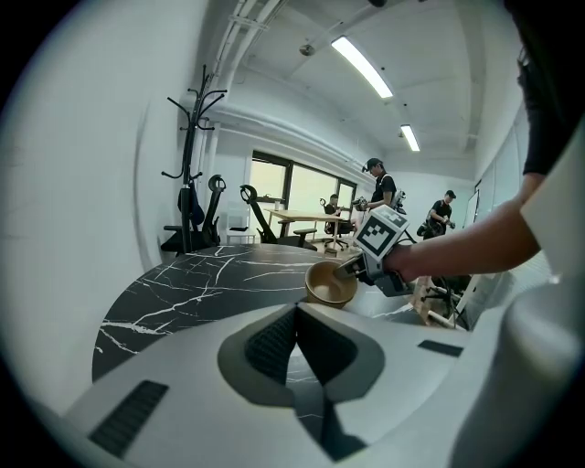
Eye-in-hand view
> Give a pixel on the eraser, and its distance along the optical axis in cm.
Not in frame.
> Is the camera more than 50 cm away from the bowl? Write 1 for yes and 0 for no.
0
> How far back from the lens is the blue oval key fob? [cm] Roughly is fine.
Can't see any blue oval key fob.
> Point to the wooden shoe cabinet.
Not found.
